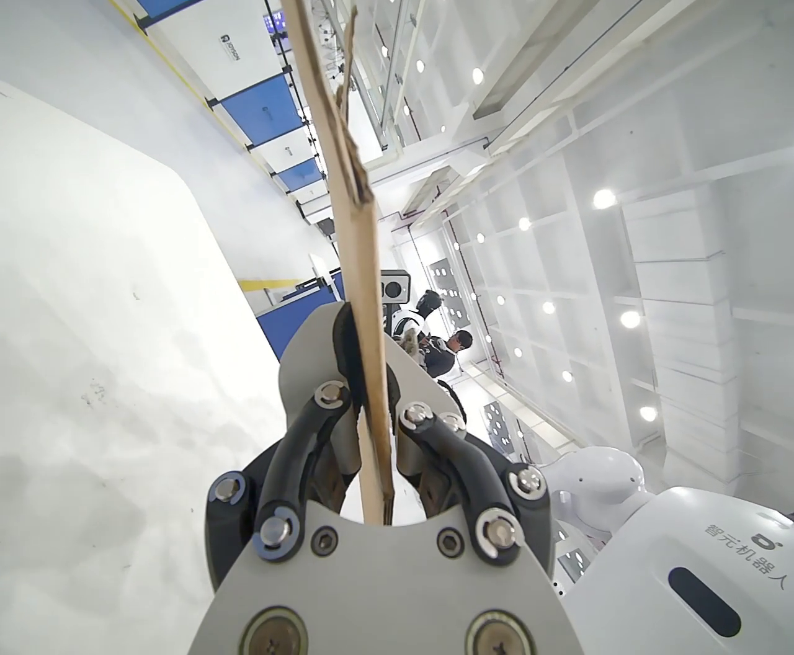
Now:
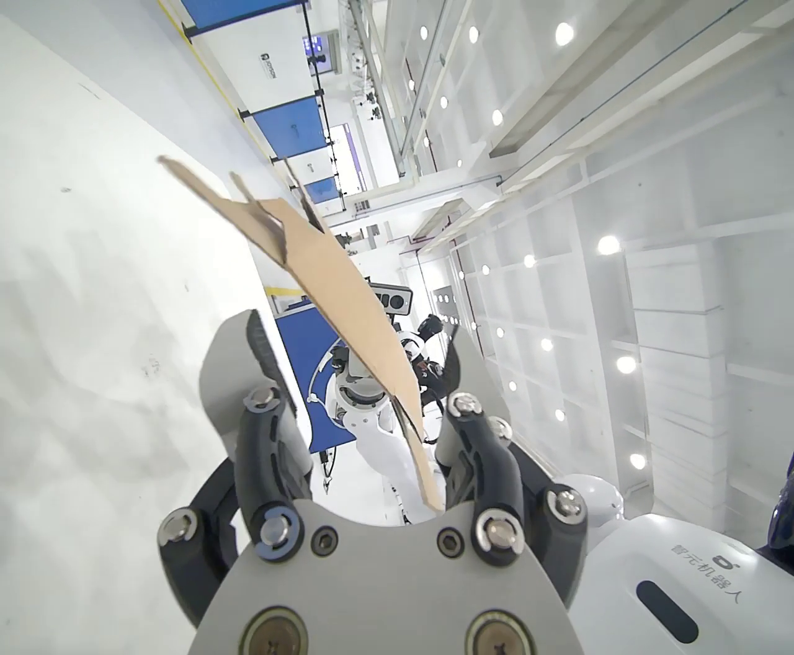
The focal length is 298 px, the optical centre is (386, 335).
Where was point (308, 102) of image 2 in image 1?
[277, 81]
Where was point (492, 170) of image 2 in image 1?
[477, 133]
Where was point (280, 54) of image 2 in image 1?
[241, 34]
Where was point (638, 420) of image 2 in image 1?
[646, 374]
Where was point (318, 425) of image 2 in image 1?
hidden
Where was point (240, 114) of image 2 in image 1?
[208, 103]
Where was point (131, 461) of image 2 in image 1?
[77, 507]
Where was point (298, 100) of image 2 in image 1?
[266, 80]
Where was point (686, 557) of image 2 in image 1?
[722, 539]
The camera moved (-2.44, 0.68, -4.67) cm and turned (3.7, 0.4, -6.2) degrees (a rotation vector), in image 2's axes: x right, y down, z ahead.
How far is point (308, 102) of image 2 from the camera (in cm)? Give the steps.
In image 1: (277, 81)
Lens distortion: too large to triangulate
Estimated depth ≈ 373.5 cm
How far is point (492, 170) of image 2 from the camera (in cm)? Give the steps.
In image 1: (477, 133)
Lens distortion: small
With the camera's turn undone = (477, 133) rotated by (-3.7, -0.4, 6.2) degrees = (491, 171)
Shift in x = 491 - 492 = -1 px, too small to triangulate
Estimated depth ≈ 486.8 cm
